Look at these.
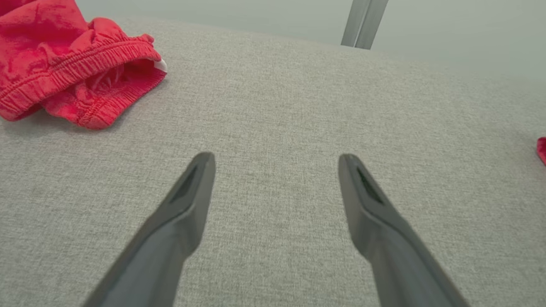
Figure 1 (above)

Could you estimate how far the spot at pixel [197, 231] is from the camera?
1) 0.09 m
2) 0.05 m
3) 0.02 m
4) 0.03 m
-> 1)
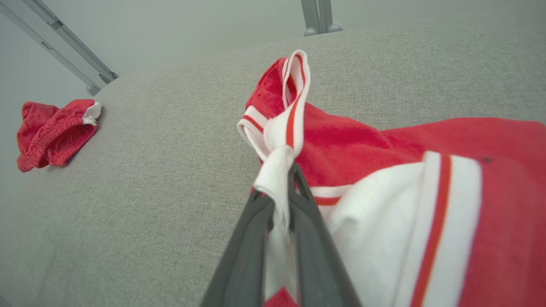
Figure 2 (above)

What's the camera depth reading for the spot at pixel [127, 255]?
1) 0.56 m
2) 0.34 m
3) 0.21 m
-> 3)
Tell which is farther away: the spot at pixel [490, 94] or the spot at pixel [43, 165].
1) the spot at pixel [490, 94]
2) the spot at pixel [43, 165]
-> 2)
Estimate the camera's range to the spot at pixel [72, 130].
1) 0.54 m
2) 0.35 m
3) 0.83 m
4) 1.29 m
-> 2)
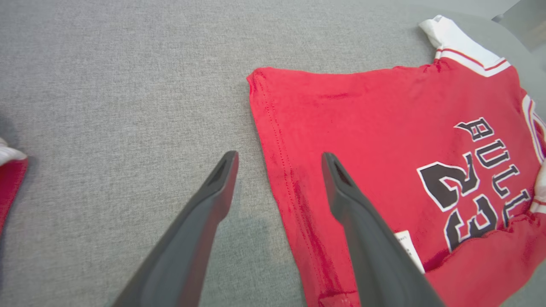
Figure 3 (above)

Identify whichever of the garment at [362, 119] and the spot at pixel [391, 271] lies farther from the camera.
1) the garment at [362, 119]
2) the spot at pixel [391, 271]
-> 1)
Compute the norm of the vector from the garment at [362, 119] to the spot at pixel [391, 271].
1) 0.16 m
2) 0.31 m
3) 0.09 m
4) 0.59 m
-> 1)
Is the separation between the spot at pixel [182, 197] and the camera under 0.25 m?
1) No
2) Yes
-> 2)
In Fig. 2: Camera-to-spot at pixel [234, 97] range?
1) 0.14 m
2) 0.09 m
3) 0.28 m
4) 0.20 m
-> 3)
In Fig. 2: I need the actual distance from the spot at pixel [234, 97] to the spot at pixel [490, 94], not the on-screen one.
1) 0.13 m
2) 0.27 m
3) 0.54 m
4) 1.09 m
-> 2)
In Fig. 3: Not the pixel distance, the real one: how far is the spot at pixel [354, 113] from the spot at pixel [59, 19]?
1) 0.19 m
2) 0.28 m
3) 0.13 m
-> 2)
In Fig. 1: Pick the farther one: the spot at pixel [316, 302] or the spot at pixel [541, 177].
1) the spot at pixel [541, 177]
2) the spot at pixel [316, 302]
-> 1)
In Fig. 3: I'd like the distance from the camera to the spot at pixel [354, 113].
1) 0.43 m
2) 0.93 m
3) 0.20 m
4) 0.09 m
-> 3)
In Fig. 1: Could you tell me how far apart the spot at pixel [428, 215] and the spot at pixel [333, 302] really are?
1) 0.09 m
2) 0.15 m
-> 1)
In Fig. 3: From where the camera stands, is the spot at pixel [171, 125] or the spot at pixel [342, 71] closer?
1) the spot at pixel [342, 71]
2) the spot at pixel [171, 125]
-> 2)
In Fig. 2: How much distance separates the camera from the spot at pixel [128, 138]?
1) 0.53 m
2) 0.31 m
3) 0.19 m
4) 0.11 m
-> 2)
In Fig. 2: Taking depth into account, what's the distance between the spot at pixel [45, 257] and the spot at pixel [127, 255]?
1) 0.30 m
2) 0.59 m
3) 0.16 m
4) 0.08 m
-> 3)
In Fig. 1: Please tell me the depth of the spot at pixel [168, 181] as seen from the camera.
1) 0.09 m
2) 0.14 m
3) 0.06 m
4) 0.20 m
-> 4)
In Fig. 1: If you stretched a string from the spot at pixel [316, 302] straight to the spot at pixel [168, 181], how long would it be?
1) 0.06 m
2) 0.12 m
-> 2)
